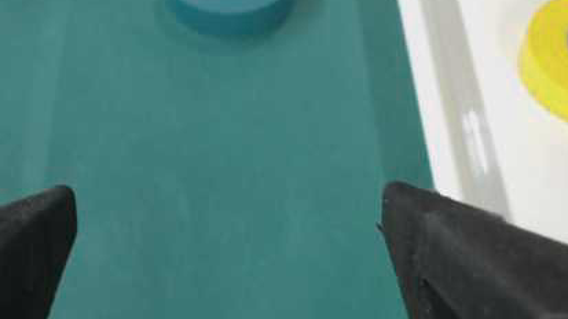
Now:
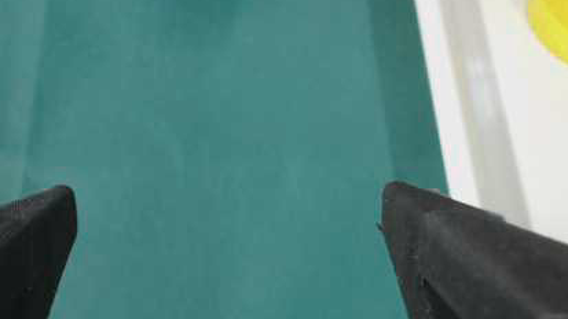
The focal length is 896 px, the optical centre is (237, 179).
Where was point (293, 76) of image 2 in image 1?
[295, 130]
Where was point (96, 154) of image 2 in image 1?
[106, 206]
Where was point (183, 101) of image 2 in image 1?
[189, 154]
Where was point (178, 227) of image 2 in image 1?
[184, 275]
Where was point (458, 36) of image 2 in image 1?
[453, 91]
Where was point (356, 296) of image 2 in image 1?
out of view
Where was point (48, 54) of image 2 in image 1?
[61, 111]
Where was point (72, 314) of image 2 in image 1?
out of view
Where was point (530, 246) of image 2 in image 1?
on the gripper
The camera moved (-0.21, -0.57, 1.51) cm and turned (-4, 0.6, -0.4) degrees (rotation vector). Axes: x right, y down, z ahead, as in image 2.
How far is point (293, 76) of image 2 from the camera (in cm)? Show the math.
In image 1: (295, 130)
Lens distortion: small
With the camera's turn undone = (295, 130) rotated by (4, -0.6, 0.4) degrees = (286, 67)
Disparity in y = 67 - 76 = -9 px, too small to triangulate
Estimated depth ≈ 40.1 cm
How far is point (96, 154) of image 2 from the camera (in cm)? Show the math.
In image 1: (106, 206)
Lens distortion: small
With the camera's turn undone = (106, 206) rotated by (4, -0.6, 0.4) degrees = (96, 142)
Disparity in y = 142 - 154 = -12 px
Pixels from centre = 142 - 179 = -37 px
Depth = (focal length × move down - pixels from centre × move ahead) / disparity = (896 × (-0.57) - (-37) × 1.51) / (-12) = (-510.72 - (-55.87)) / (-12) = -454.85 / (-12) = 37.9 cm
